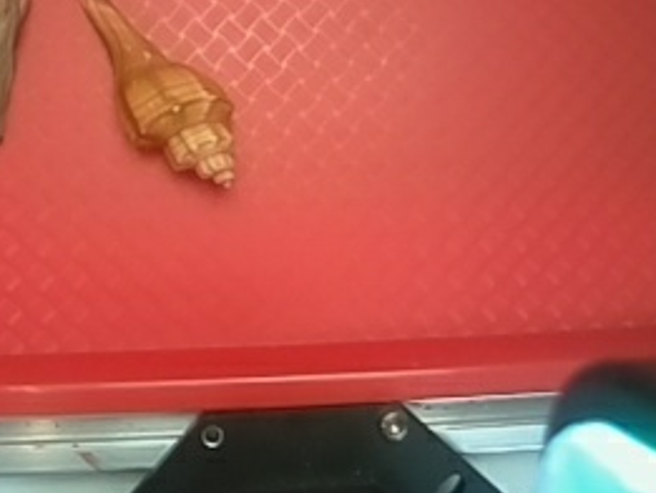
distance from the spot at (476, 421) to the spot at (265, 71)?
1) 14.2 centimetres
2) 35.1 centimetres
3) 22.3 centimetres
1
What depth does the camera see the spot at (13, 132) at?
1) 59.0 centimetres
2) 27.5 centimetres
2
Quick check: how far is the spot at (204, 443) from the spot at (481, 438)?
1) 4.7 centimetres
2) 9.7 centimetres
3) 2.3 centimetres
2
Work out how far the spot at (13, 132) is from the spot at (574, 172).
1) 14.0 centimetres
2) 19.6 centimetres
2
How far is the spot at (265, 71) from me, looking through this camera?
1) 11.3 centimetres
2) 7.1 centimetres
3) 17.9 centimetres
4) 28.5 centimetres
4
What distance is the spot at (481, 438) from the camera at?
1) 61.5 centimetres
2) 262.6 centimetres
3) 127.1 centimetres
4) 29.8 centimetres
4
